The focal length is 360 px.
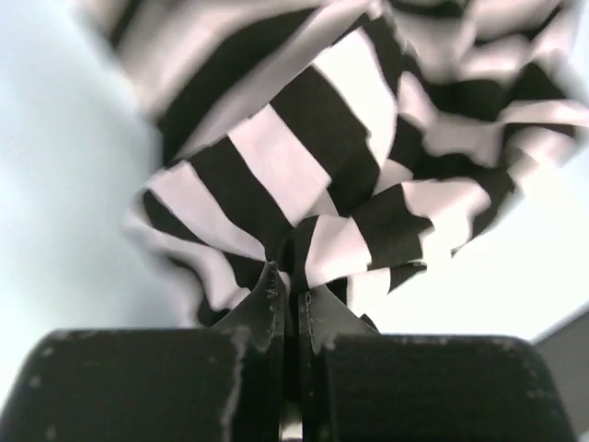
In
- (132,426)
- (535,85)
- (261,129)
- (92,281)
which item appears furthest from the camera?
(92,281)

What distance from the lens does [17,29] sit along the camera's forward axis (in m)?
0.163

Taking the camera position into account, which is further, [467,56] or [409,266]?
[467,56]

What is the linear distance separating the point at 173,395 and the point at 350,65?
0.405 ft

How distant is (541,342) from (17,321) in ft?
1.152

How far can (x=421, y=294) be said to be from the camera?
0.787 feet

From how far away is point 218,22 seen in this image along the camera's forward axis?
156 mm

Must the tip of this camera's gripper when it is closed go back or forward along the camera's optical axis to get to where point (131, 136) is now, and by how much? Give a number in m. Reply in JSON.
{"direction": "forward", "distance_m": 0.034}

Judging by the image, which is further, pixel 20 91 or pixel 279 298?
pixel 20 91

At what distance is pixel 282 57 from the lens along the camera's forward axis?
6.39 inches

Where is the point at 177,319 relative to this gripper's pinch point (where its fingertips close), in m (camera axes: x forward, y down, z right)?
(0.063, 0.039, -0.069)

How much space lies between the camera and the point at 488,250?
9.42 inches

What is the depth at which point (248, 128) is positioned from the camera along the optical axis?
0.137 meters

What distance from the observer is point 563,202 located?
23.9 cm

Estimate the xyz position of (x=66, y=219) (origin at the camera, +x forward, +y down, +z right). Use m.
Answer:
(0.189, -0.002, -0.123)

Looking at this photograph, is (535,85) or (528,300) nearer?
(535,85)

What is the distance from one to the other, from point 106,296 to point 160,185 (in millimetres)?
94

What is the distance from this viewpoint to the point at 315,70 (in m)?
0.127

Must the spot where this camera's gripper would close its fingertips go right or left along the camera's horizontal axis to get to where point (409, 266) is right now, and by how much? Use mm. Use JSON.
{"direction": "right", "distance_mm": 46}

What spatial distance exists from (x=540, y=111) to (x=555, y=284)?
160 mm

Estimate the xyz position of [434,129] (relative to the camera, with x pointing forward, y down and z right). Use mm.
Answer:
(175, -46, 67)

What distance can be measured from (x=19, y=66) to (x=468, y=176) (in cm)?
21.2

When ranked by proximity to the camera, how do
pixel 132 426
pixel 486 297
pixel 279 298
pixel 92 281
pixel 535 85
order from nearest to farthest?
pixel 132 426 → pixel 279 298 → pixel 535 85 → pixel 92 281 → pixel 486 297

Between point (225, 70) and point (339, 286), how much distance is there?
0.361 feet

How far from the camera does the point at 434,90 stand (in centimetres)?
17.4

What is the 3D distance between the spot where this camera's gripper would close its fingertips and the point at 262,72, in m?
0.089

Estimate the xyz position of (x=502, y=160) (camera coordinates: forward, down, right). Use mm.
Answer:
(156, -28, 90)
